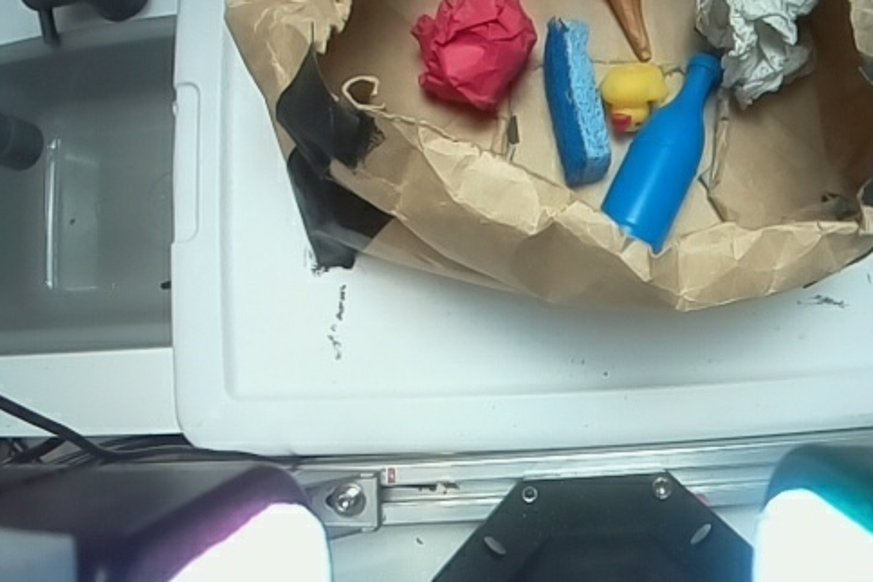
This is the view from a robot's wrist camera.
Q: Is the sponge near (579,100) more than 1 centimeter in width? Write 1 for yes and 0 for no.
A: 1
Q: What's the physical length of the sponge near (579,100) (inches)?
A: Estimated 3.0 inches.
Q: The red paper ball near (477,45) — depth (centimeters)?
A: 25.3 centimeters, roughly.
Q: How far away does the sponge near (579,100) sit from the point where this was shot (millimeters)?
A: Estimated at 269 millimeters.
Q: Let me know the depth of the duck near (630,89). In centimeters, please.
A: Somewhere near 27.5 centimeters.
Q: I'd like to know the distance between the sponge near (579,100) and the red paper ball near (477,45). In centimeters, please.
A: Roughly 5.2 centimeters.
